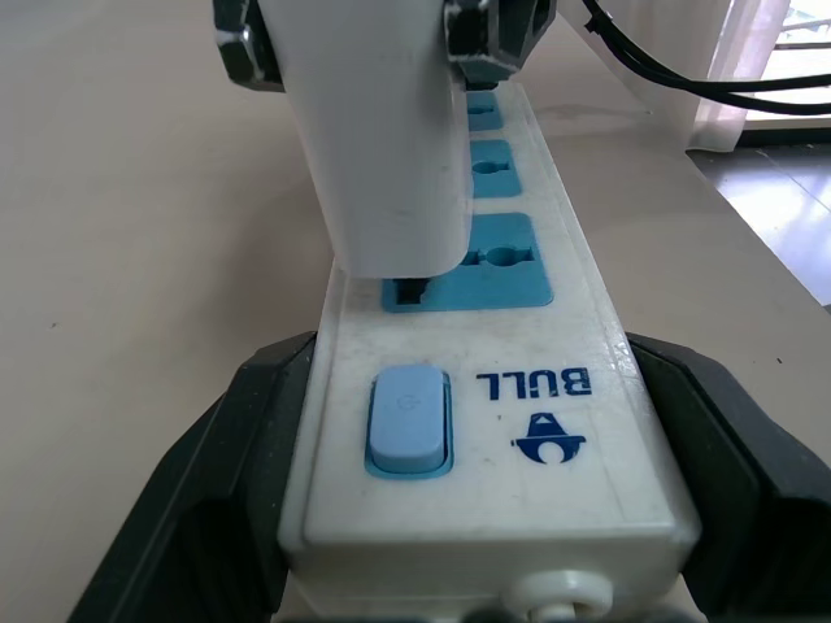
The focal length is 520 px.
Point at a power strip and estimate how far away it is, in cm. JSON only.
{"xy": [561, 505], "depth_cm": 6.6}
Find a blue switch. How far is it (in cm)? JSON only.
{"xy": [408, 440], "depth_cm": 7.1}
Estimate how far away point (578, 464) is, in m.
0.070
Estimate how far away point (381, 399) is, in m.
0.076
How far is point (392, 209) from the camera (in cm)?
7.4
